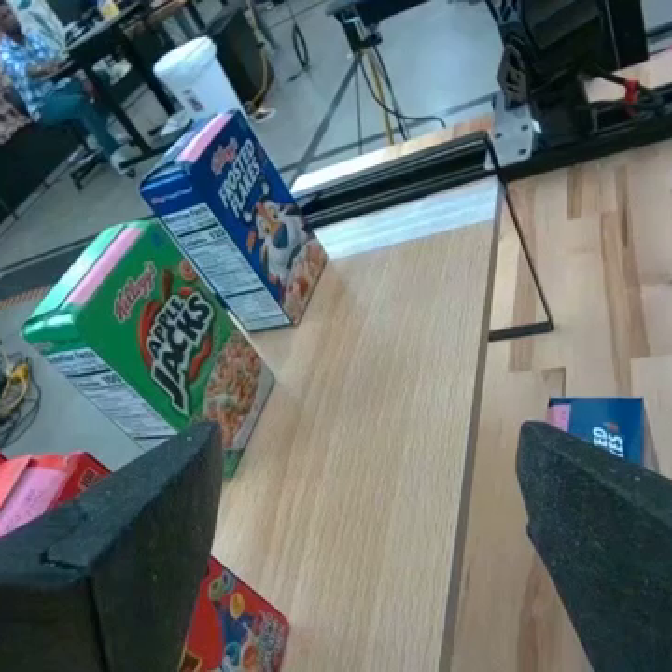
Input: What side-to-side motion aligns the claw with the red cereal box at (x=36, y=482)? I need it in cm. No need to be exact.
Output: Left: 10 cm
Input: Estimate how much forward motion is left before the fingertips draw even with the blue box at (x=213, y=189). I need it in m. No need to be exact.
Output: Roughly 0.25 m
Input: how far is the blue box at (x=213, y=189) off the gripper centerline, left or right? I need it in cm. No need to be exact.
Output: Left: 7 cm
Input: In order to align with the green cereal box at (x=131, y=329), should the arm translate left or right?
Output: Left
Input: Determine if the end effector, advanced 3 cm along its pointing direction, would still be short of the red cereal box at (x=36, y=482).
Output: Yes
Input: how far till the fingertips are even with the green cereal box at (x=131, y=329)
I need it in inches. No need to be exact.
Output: Roughly 6 in
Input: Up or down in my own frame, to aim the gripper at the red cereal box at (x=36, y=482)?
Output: Down
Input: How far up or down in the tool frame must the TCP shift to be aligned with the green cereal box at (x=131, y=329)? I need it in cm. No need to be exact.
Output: Down: 3 cm
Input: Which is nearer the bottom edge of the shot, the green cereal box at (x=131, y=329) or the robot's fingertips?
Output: The robot's fingertips
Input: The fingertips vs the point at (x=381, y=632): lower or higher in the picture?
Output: Higher
